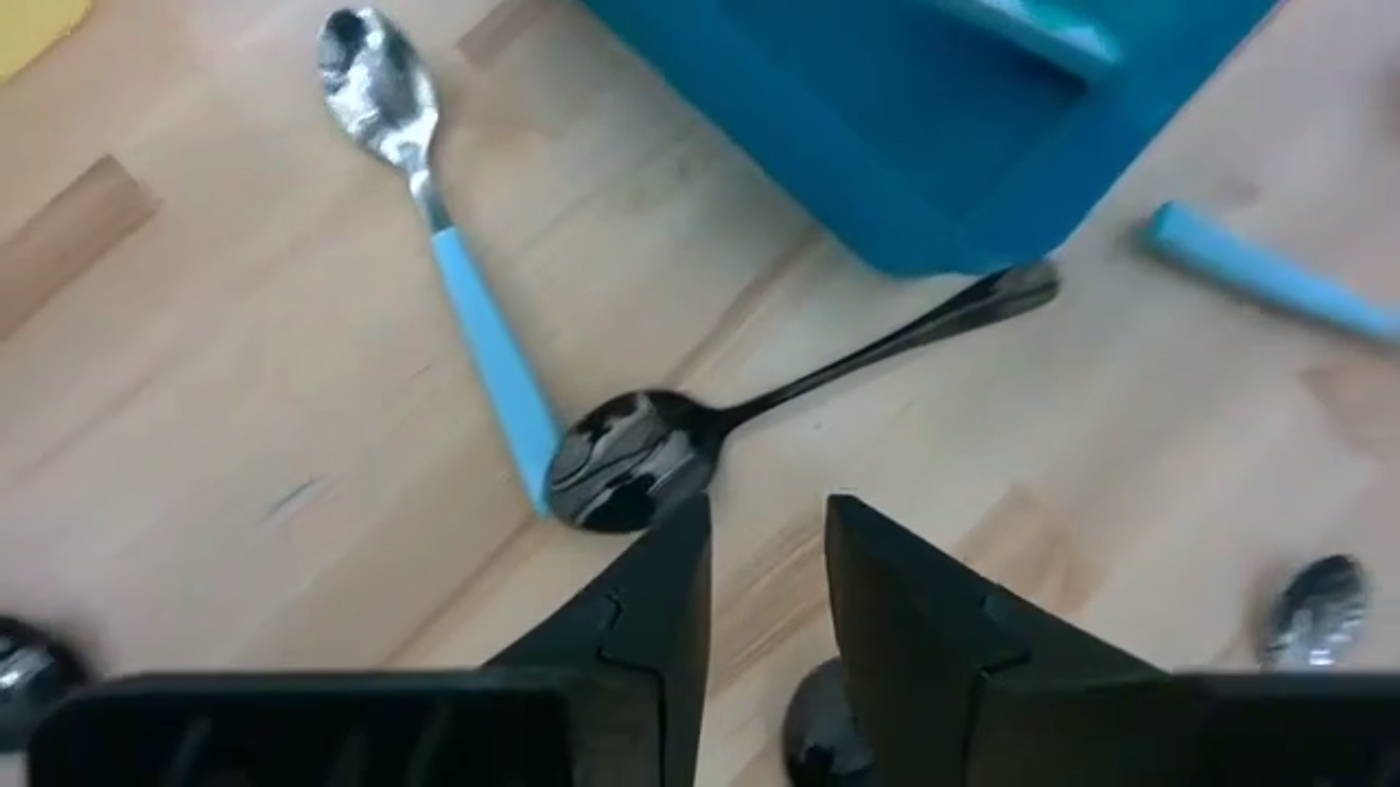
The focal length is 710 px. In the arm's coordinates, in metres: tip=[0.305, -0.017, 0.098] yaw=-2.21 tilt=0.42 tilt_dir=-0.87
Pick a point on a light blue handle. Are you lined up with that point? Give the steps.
Light blue handle: at (504, 368)
Spot straight below the gripper: (709, 484)
Error right in the image ≈ -0.059 m
Error up in the image ≈ 0.034 m
Image right, in the arm's axes = (cos(yaw), sin(yaw)) = (cos(-2.21), sin(-2.21)) = (-0.597, -0.803)
Image up, in the arm's axes = (-sin(yaw), cos(yaw)) = (0.803, -0.597)
Move = error right × image right + error up × image up = -0.059 × (-0.597, -0.803) + 0.034 × (0.803, -0.597) = (0.063, 0.027) m
Goal = tip + move = (0.305, -0.017) + (0.063, 0.027) = (0.368, 0.010) m
Length of the move = √(0.063² + 0.027²) = 0.069 m
Lined up (within 0.02 m)? 0.069 ≥ 0.02, so no
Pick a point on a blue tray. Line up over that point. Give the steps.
Blue tray: at (946, 145)
Spot straight below the gripper: (709, 484)
Error right in the image ≈ 0.076 m
Error up in the image ≈ 0.106 m
Image right, in the arm's axes = (cos(yaw), sin(yaw)) = (cos(-2.21), sin(-2.21)) = (-0.597, -0.803)
Image up, in the arm's axes = (-sin(yaw), cos(yaw)) = (0.803, -0.597)
Move = error right × image right + error up × image up = 0.076 × (-0.597, -0.803) + 0.106 × (0.803, -0.597) = (0.040, -0.124) m
Goal = tip + move = (0.305, -0.017) + (0.040, -0.124) = (0.345, -0.141) m
Length of the move = √(0.040² + (-0.124)²) = 0.130 m
Lined up to begin with (within 0.02 m)? 0.130 ≥ 0.02, so no
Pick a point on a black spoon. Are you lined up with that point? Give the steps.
Black spoon: at (635, 462)
Spot straight below the gripper: (709, 484)
Error right in the image ≈ -0.022 m
Error up in the image ≈ 0.007 m
Image right, in the arm's axes = (cos(yaw), sin(yaw)) = (cos(-2.21), sin(-2.21)) = (-0.597, -0.803)
Image up, in the arm's axes = (-sin(yaw), cos(yaw)) = (0.803, -0.597)
Move = error right × image right + error up × image up = -0.022 × (-0.597, -0.803) + 0.007 × (0.803, -0.597) = (0.019, 0.013) m
Goal = tip + move = (0.305, -0.017) + (0.019, 0.013) = (0.324, -0.004) m
Length of the move = √(0.019² + 0.013²) = 0.023 m
Lined up (within 0.02 m)? 0.023 ≥ 0.02, so no
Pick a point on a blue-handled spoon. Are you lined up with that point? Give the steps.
Blue-handled spoon: at (381, 99)
Spot straight below the gripper: (709, 484)
Error right in the image ≈ -0.096 m
Error up in the image ≈ 0.113 m
Image right, in the arm's axes = (cos(yaw), sin(yaw)) = (cos(-2.21), sin(-2.21)) = (-0.597, -0.803)
Image up, in the arm's axes = (-sin(yaw), cos(yaw)) = (0.803, -0.597)
Move = error right × image right + error up × image up = -0.096 × (-0.597, -0.803) + 0.113 × (0.803, -0.597) = (0.148, 0.010) m
Goal = tip + move = (0.305, -0.017) + (0.148, 0.010) = (0.453, -0.007) m
Length of the move = √(0.148² + 0.010²) = 0.148 m
Lined up (within 0.02 m)? 0.148 ≥ 0.02, so no
